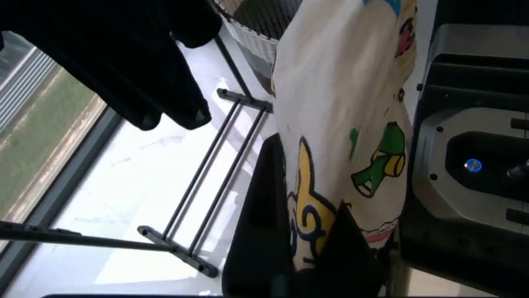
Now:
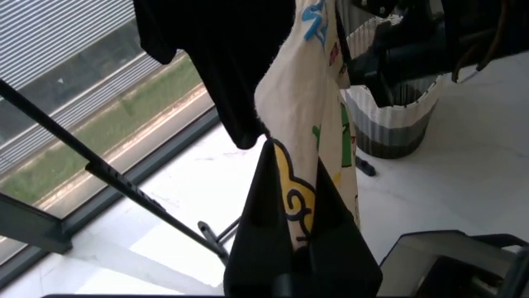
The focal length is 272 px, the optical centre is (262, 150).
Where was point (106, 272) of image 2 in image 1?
out of view
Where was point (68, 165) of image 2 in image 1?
out of view
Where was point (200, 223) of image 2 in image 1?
[140, 228]
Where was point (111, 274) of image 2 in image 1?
out of view
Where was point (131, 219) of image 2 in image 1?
[62, 255]
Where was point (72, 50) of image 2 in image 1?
out of view
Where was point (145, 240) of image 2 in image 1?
[87, 269]
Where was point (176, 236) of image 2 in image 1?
[119, 251]
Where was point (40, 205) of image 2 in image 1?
out of view
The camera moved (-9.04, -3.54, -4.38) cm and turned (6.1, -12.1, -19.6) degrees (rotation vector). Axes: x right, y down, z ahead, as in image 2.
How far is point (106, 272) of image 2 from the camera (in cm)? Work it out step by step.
Match in image 1: out of view, so can't triangulate
Depth by eye ≈ 126.0 cm
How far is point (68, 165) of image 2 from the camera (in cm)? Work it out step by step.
Match in image 1: out of view, so can't triangulate
Depth by eye ≈ 135.3 cm
